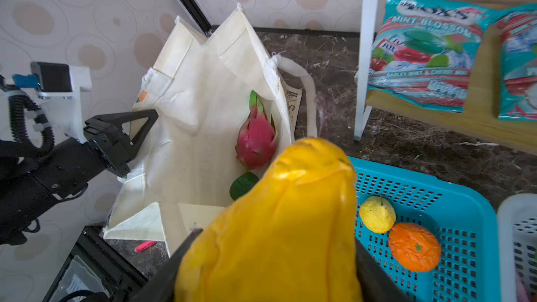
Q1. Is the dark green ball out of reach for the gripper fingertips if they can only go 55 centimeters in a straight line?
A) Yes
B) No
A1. B

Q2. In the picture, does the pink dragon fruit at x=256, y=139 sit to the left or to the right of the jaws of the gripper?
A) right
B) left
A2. B

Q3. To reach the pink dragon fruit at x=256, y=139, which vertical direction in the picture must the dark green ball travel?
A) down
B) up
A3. B

